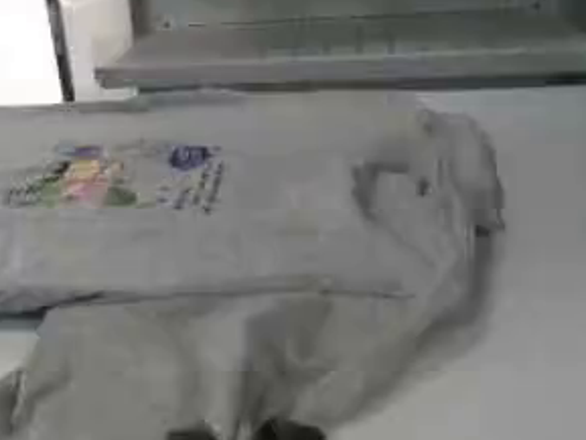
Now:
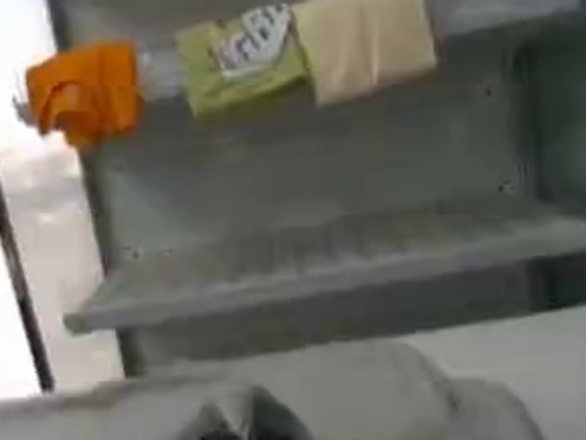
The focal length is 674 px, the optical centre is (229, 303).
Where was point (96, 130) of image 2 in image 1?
out of view
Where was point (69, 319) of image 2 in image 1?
[100, 74]
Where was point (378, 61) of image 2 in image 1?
out of view
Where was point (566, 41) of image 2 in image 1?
out of view
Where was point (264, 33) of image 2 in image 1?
out of view
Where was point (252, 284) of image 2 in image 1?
[277, 61]
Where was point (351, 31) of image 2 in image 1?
out of view
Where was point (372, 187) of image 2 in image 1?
out of view
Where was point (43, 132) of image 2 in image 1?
out of view
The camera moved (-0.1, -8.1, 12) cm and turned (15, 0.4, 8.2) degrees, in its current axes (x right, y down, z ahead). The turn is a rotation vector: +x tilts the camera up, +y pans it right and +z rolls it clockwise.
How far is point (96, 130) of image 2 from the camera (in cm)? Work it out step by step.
Match in image 1: out of view, so can't triangulate
Depth ≈ 108.7 cm
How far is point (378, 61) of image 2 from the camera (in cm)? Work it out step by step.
Match in image 1: out of view, so can't triangulate
Depth ≈ 101.8 cm
